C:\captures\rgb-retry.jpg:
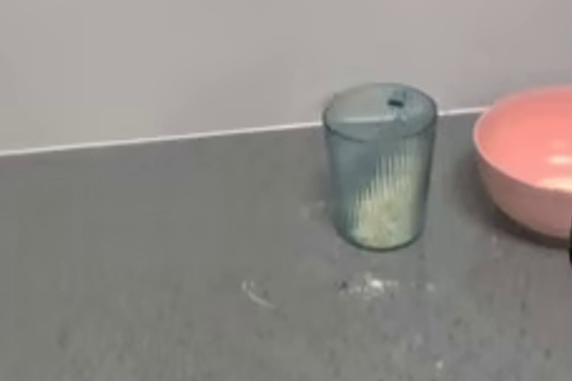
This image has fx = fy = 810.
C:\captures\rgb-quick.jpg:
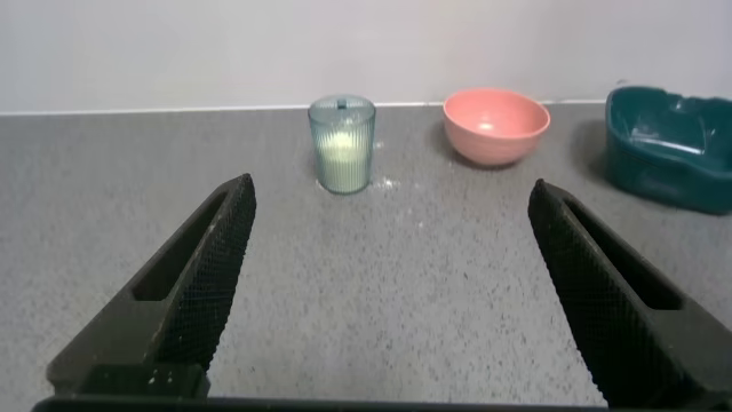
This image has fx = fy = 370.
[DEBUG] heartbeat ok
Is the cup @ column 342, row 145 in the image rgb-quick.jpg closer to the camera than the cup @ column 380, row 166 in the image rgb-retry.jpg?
Yep.

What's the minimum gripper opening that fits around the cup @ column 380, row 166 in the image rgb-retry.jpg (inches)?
2.9

